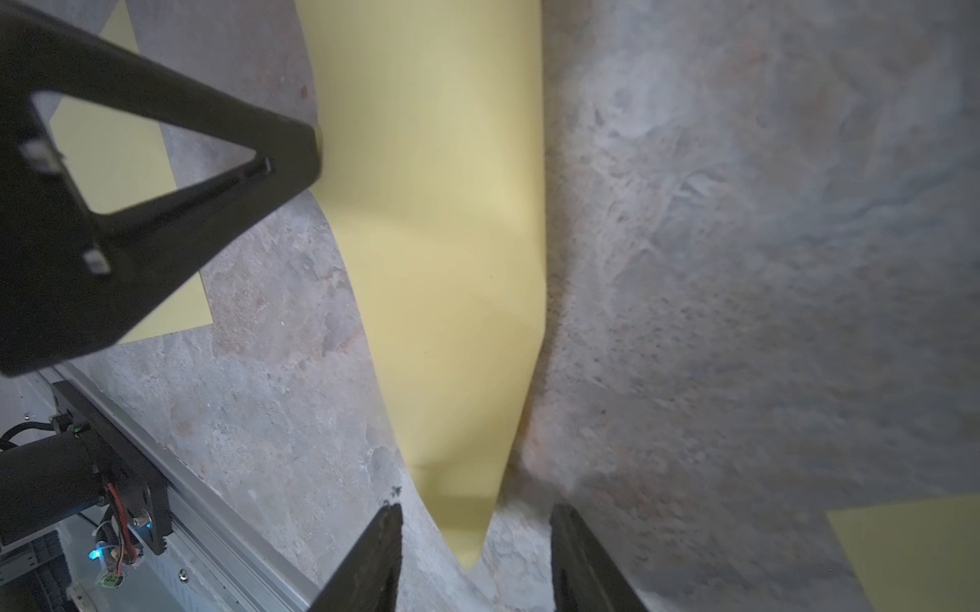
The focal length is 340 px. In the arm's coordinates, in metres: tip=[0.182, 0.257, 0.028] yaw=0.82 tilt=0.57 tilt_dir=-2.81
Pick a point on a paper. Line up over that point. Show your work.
Paper: pixel (426, 71)
Going straight down, the gripper lands at: (499, 490)
Error right in the image ≈ -0.020 m
Error up in the image ≈ 0.111 m
Image right, in the arm's axes = (cos(yaw), sin(yaw)) = (cos(0.82), sin(0.82)) = (0.682, 0.731)
Image up, in the arm's axes = (-sin(yaw), cos(yaw)) = (-0.731, 0.682)
Move = error right × image right + error up × image up = -0.020 × (0.682, 0.731) + 0.111 × (-0.731, 0.682) = (-0.095, 0.061) m
New position = tip + move = (0.182, 0.257) + (-0.095, 0.061) = (0.087, 0.318) m
Distance to move = √((-0.095)² + 0.061²) = 0.113 m
Lined up already (within 0.02 m)? 0.113 ≥ 0.02, so no
